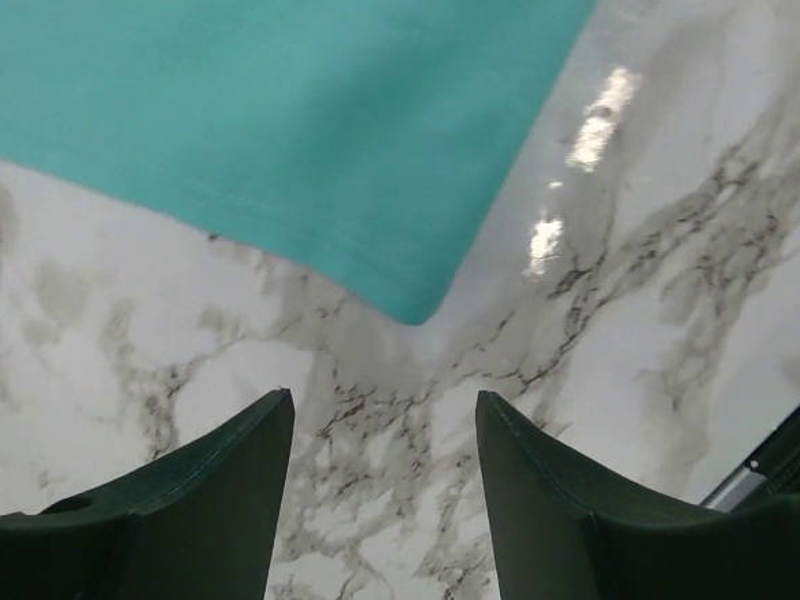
the fabric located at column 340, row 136 left/right from fingers:
1.3 cm to the left
remaining TCP advance to the fabric:
7.0 cm
